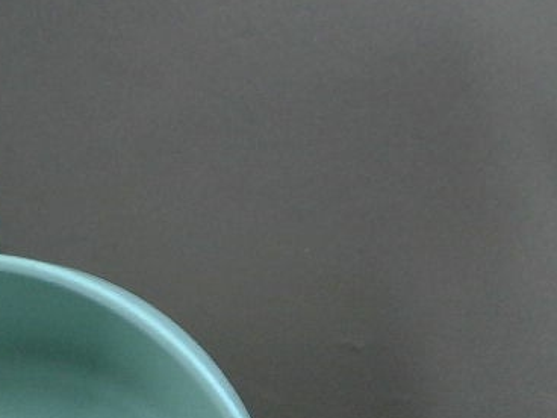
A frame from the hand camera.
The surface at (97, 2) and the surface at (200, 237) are 8.3 centimetres apart.
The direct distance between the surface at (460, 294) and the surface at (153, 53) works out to 12.0 centimetres.
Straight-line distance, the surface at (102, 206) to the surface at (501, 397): 13.5 centimetres.
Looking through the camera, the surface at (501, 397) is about 21.6 centimetres away.
